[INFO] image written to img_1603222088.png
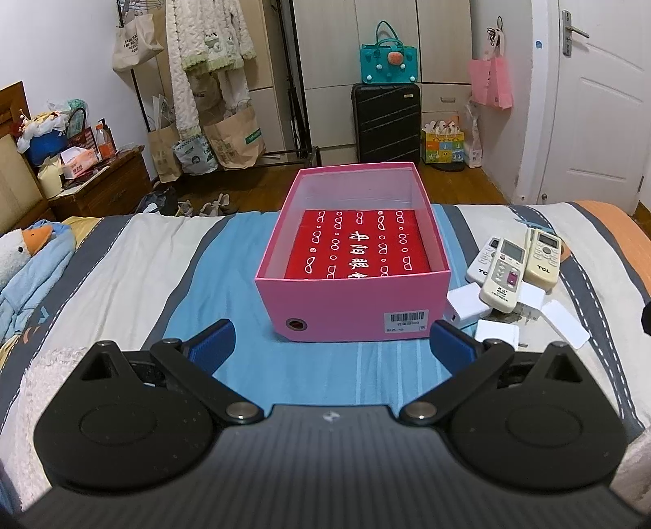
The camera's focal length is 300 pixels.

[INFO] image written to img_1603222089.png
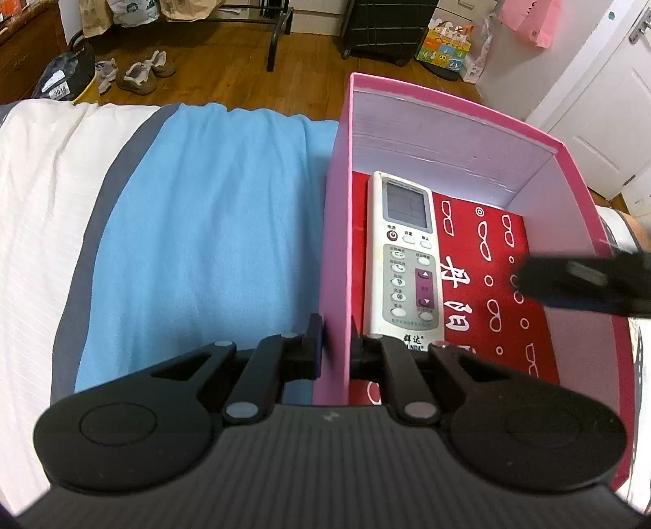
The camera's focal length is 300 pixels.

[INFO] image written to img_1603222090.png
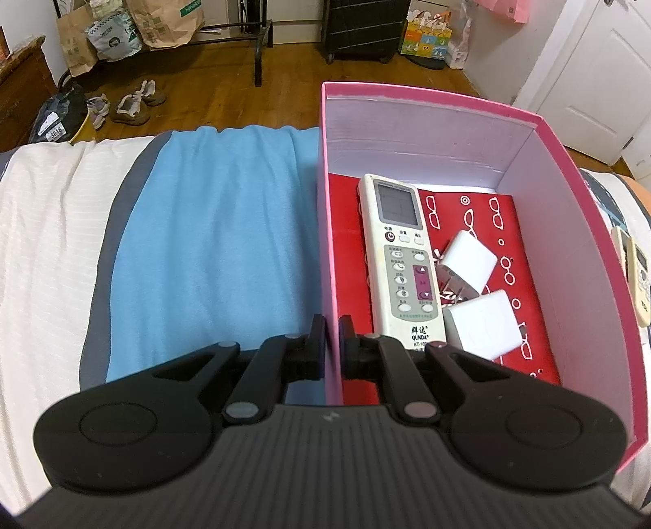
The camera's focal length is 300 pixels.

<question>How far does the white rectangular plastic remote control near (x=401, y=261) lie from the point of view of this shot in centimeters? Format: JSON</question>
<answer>{"value_cm": 22}</answer>
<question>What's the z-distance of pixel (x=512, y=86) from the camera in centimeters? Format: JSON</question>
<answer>{"value_cm": 104}</answer>
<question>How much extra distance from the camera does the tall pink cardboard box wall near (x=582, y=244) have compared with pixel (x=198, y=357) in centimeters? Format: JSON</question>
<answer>{"value_cm": 10}</answer>
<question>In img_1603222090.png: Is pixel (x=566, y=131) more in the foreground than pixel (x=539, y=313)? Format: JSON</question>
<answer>{"value": false}</answer>
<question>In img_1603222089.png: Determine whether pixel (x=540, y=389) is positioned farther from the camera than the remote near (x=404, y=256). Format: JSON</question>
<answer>{"value": false}</answer>
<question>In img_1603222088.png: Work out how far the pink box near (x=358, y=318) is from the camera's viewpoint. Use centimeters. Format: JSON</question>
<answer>{"value_cm": 35}</answer>
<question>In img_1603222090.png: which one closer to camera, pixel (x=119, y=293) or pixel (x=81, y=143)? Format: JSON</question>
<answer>{"value": "pixel (x=119, y=293)"}</answer>
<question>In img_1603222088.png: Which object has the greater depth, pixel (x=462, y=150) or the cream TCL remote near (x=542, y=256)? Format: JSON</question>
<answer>{"value": "pixel (x=462, y=150)"}</answer>
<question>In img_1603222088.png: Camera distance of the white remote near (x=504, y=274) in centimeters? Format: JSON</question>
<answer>{"value_cm": 37}</answer>
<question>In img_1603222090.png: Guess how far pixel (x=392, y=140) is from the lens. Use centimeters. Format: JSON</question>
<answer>{"value_cm": 25}</answer>
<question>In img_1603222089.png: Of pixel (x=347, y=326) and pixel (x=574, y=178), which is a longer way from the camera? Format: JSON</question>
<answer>{"value": "pixel (x=574, y=178)"}</answer>
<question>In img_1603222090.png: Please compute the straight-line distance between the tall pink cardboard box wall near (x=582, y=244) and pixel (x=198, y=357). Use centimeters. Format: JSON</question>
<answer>{"value_cm": 27}</answer>
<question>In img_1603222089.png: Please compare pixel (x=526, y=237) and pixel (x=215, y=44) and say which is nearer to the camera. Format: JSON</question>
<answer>{"value": "pixel (x=526, y=237)"}</answer>
